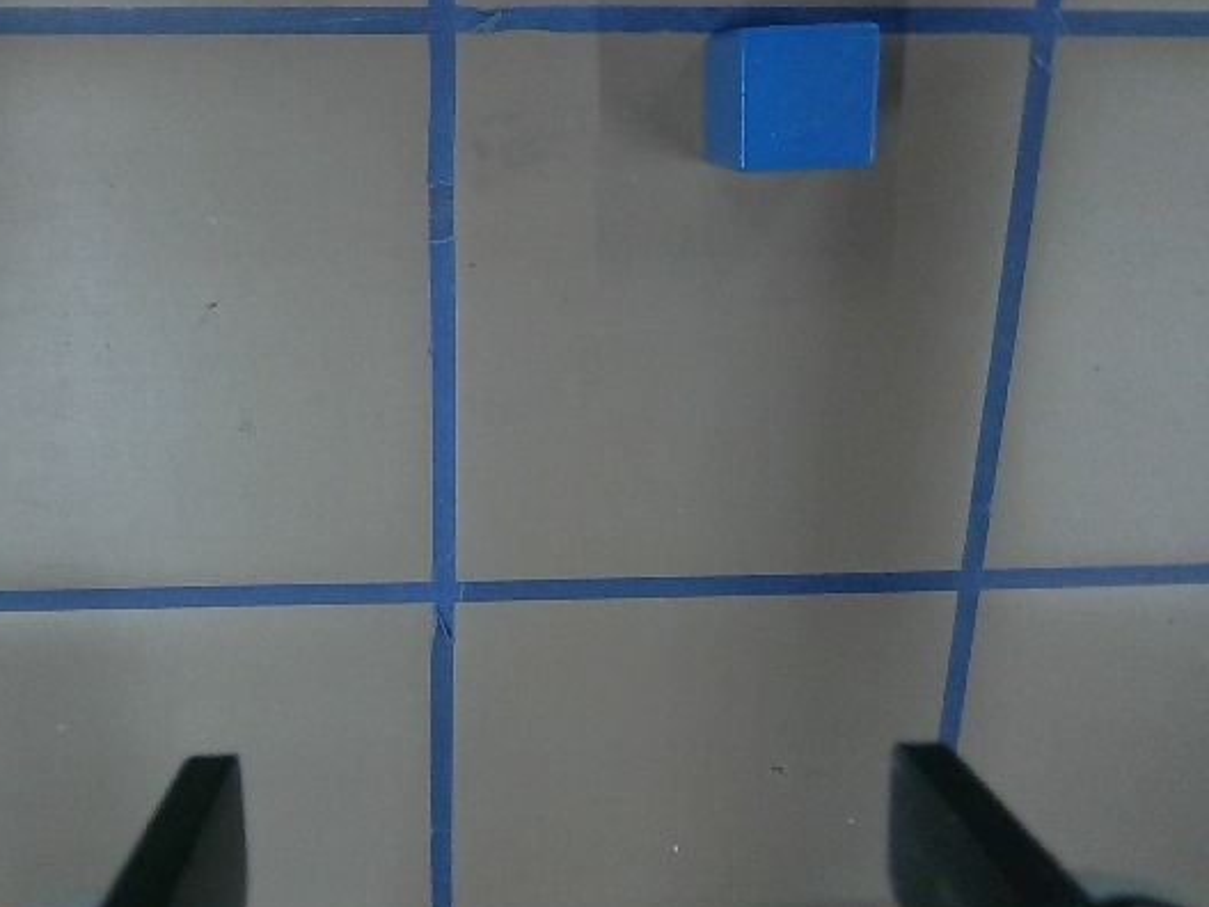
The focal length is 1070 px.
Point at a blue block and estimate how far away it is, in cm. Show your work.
Pixel: (788, 90)
Endpoints: (706, 97), (875, 97)
Apparent span = 875 - 706 = 169 px
Real span ≈ 6.2 cm
Distance from the camera = focal length × real span / apparent span = 1070 × 6.2 / 169 = 39.3 cm
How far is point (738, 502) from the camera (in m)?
0.47
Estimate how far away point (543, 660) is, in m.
0.48
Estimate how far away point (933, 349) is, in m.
0.45
